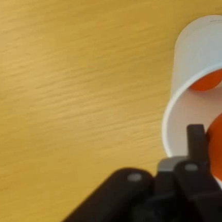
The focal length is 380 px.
With the spot at pixel (201, 138) as zero, what's the depth of the spot at pixel (31, 177)? Measure in millimeters.
227

distance from camera to the spot at pixel (58, 201)? Measure in millimeters.
389

Do you think the spot at pixel (187, 32) or the spot at pixel (112, 68) is closer to the camera?
spot at pixel (187, 32)

please estimate depth for the spot at pixel (15, 97)
Measure in millimeters.
324

